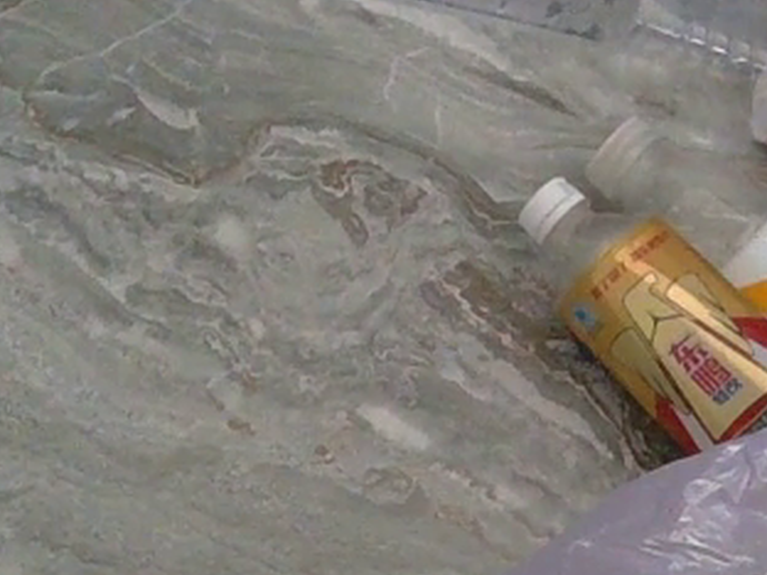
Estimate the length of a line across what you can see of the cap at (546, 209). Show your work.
Real size ≈ 2.9 cm
Edge pixels: (524, 230), (571, 188)
Apparent size = √((571 - 524)² + (230 - 188)²) = 63 px
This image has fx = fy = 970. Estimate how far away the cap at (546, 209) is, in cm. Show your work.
Distance = focal length × real size / apparent size = 970 × 2.9 / 63 = 44.7 cm
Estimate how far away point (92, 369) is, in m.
0.372
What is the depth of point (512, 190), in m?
0.492
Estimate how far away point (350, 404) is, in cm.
40.5
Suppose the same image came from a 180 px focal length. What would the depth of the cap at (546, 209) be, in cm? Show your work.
Distance = focal length × real size / apparent size = 180 × 2.9 / 63 = 8.3 cm
